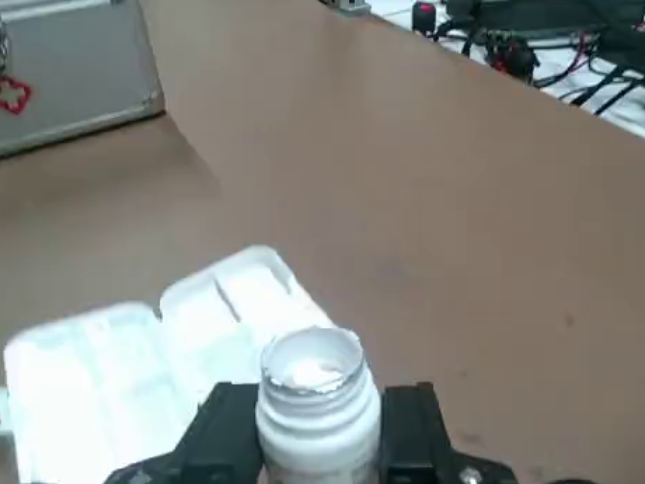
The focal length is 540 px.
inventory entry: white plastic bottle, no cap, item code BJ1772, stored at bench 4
Let me know the depth of the medicine box at <145, 351>. A rough figure will do. Reply in plain English.
Along the camera's viewing axis, the medicine box at <145, 351> is 12 inches out.
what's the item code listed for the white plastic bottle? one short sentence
the item code is BJ1772.
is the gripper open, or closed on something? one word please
closed
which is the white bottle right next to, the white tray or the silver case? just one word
tray
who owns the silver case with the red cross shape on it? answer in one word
unknown
Distance of the medicine bottle at <313, 407> from the lens? A rough figure will do. Reply in plain English.
The range from the camera to the medicine bottle at <313, 407> is 5 inches.
